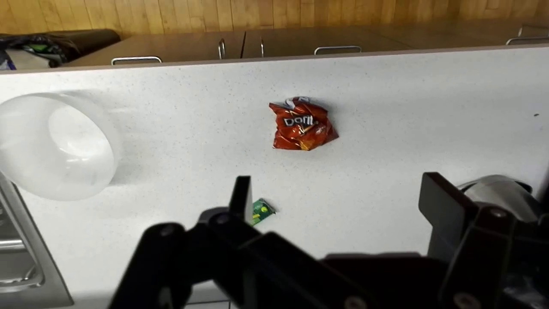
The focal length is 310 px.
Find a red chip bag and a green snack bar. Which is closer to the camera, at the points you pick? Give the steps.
Red chip bag: pixel (306, 131), depth: about 58.4 cm
Green snack bar: pixel (263, 210), depth: about 69.5 cm
Comparison: 58.4 < 69.5
Answer: red chip bag
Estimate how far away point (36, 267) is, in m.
0.75
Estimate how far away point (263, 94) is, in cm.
59.6
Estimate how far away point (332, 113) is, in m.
0.62
